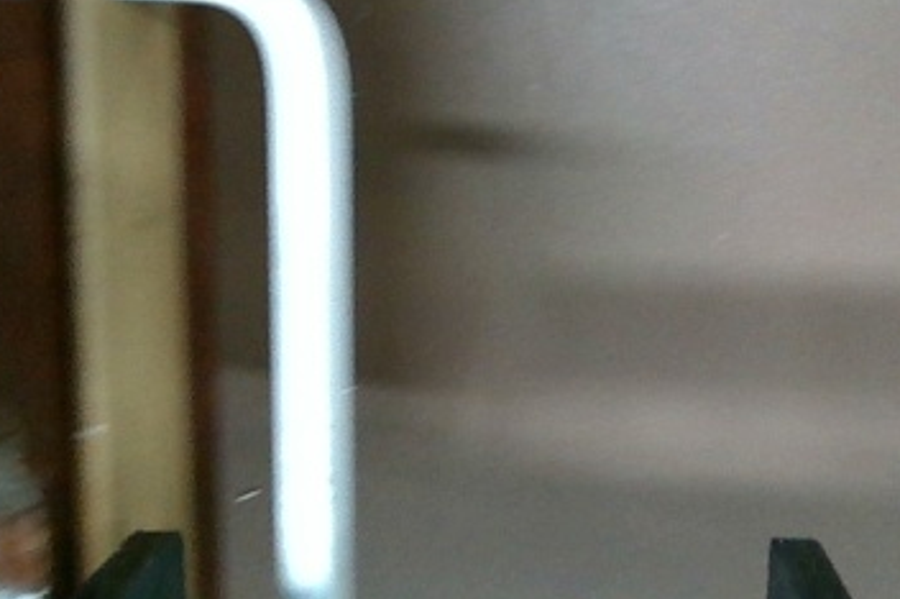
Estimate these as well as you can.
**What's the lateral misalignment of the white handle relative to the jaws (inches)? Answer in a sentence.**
The off-center distance of the white handle from the gripper centerline is 1.2 inches left.

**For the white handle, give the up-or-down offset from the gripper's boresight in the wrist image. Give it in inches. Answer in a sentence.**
In the end effector frame, the vertical misalignment between the approach axis and the white handle is 3.6 inches up.

